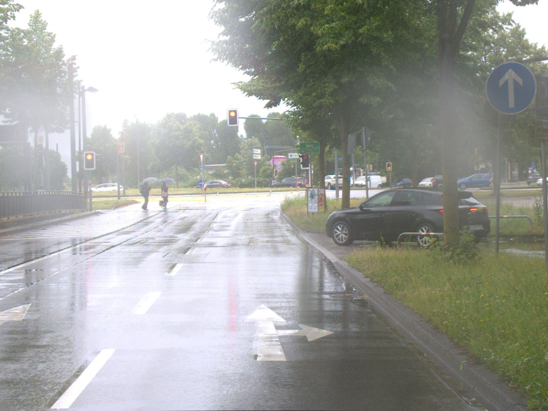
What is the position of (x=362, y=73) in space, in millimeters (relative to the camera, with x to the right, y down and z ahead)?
(2699, -4033, 36004)

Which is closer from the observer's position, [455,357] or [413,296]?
[455,357]

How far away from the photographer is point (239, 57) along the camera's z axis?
3794cm

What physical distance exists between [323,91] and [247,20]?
138 inches

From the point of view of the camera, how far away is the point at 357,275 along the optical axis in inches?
789

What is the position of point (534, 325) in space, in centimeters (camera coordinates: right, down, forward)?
(231, 106, 1047)

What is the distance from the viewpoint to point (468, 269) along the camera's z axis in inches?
609

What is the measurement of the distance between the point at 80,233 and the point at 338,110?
31.8 ft

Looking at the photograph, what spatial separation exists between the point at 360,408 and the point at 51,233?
31.2 m

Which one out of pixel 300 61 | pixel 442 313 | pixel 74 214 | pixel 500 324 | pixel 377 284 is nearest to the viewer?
pixel 500 324

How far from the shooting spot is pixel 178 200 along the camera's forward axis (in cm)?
7881

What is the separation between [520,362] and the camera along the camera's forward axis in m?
9.02

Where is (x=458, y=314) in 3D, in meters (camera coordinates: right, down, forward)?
(1.93, 1.13, 12.31)

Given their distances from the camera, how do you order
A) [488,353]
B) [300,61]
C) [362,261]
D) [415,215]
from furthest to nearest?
[300,61] → [362,261] → [415,215] → [488,353]

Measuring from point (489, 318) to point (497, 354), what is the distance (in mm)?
1776

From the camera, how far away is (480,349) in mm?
10146

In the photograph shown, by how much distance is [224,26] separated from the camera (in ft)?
119

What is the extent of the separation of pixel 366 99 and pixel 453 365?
2773 cm

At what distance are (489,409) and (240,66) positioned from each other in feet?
99.9

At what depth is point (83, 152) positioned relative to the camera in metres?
62.4

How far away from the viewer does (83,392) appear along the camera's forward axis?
8.96 m

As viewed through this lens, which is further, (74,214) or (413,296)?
(74,214)

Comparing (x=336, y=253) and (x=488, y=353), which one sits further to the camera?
(x=336, y=253)
